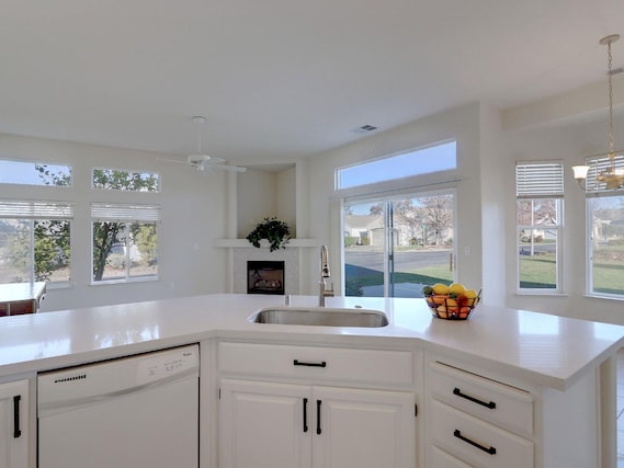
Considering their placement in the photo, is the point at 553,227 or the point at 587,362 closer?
the point at 587,362

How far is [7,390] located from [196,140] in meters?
4.70

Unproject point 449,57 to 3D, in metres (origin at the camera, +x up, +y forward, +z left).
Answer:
(1.53, 2.96, -1.18)

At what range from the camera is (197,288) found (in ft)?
20.9

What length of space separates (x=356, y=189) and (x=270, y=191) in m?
2.42

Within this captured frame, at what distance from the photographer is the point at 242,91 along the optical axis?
3.54m

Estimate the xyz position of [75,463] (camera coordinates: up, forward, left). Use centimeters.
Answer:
(-86, 126, 89)

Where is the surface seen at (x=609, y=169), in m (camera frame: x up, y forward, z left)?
(0.55, 2.92, -2.50)

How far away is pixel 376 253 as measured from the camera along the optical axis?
5.51 metres

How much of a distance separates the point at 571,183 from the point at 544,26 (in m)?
2.68

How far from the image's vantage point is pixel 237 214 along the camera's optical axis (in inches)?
265

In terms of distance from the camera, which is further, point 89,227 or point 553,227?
point 89,227

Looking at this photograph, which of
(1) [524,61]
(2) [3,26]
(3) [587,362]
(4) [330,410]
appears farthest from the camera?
(1) [524,61]

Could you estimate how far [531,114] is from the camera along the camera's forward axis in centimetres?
404

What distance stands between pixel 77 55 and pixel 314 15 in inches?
79.2

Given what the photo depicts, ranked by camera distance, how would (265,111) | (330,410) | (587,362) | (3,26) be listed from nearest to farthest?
1. (587,362)
2. (330,410)
3. (3,26)
4. (265,111)

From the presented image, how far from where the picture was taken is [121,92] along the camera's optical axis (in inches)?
137

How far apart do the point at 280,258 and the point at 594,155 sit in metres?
4.86

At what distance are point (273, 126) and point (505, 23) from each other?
2920mm

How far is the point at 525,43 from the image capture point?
2744 mm

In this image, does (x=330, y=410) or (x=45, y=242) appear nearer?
(x=330, y=410)

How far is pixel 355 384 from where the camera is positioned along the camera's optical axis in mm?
1469

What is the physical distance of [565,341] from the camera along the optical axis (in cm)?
140
